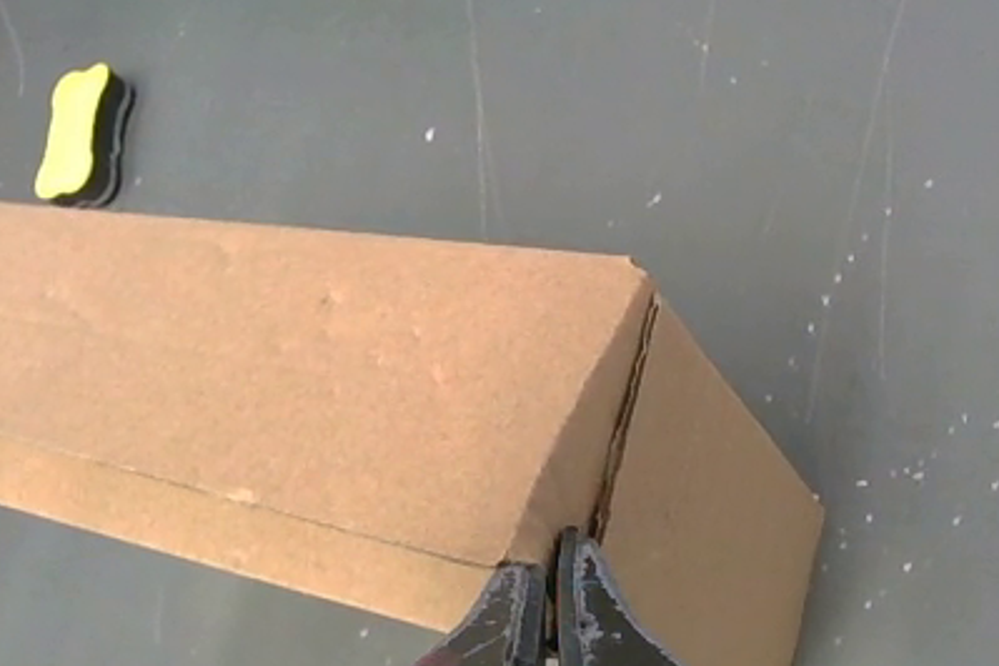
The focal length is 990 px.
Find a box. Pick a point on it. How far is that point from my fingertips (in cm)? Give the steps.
Where the fingertips would meet: at (556, 560), depth ≈ 14.9 cm
Box: at (361, 419), depth ≈ 16.0 cm
Ahead = object depth − fingertip depth = 16.0 − 14.9 = 1.1 cm
Right of the fingertips ≈ -3.2 cm
Down from the fingertips ≈ -2.1 cm
Total distance = √(ahead² + right² + down²) = √(1.1² + (-3.2)² + (-2.1)²) = 4.0 cm
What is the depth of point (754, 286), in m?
0.348
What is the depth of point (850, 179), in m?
0.345
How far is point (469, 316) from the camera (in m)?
0.168
